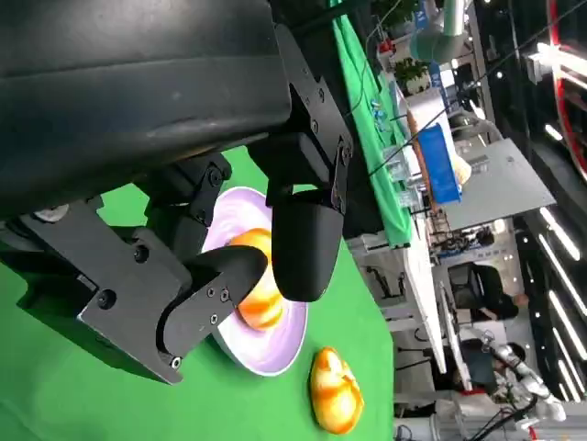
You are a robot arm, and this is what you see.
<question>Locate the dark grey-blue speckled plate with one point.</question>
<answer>not in view</answer>
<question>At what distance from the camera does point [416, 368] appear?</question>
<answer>about 3.34 meters</answer>
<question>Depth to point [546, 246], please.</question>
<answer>about 4.11 meters</answer>
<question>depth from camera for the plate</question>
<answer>about 0.39 meters</answer>
